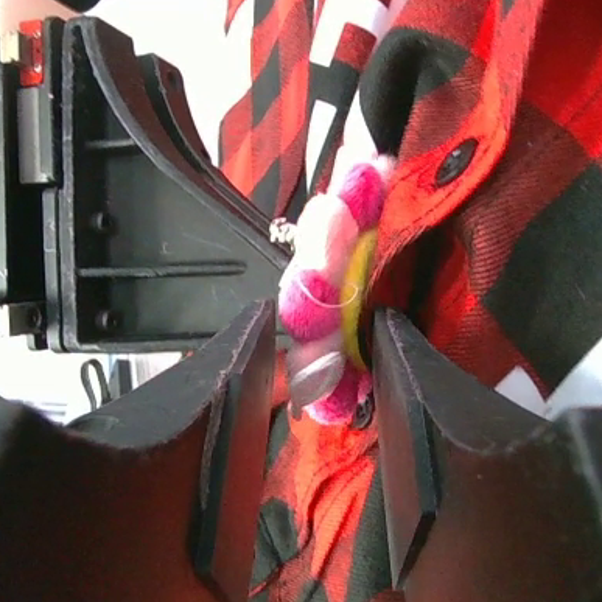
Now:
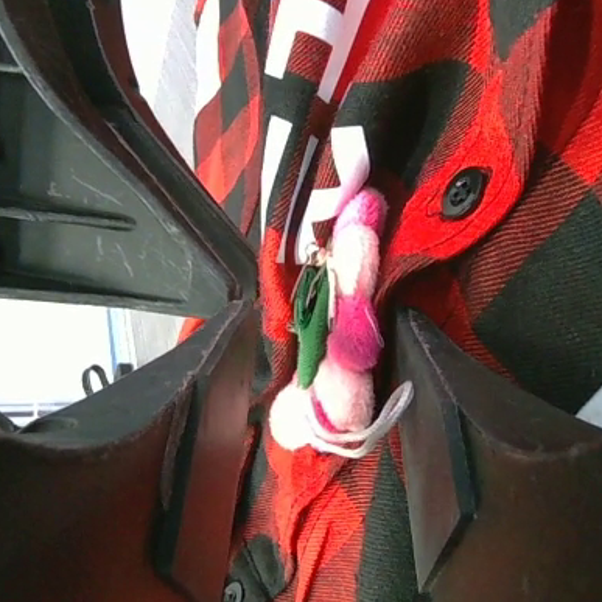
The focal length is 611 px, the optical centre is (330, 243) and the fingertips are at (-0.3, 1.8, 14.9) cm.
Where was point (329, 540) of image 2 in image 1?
[352, 512]
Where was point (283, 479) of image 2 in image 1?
[306, 447]
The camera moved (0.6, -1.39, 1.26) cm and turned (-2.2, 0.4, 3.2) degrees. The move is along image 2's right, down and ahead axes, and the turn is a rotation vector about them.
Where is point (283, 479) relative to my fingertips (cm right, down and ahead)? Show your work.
In image 1: (306, 447)
Lens distortion: small
Without the rotation = (306, 447) rotated by (2.2, -0.4, -3.2) degrees = (313, 422)
Shift in y = 422 - 479 = -57 px
Pixels from centre = 422 - 243 = 179 px
Depth = (focal length * move down - pixels from centre * move ahead) / shift = (611 * (-1.39) - 179 * 1.26) / (-57) = (-849.29 - 225.54) / (-57) = -1074.83 / (-57) = 18.9 cm
Right of the camera = (x - centre x) * depth / focal length = (283 - 330) * 18.9 / 611 = -1.5 cm
Down from the camera = (y - centre y) * depth / focal length = (479 - 243) * 18.9 / 611 = 7.3 cm
From the fingertips = (right, down, depth) - fingertips = (-1.5, 7.3, 18.9) - (-0.3, 1.8, 14.9) = (-1.2, 5.5, 4.0) cm
Between the fingers? no
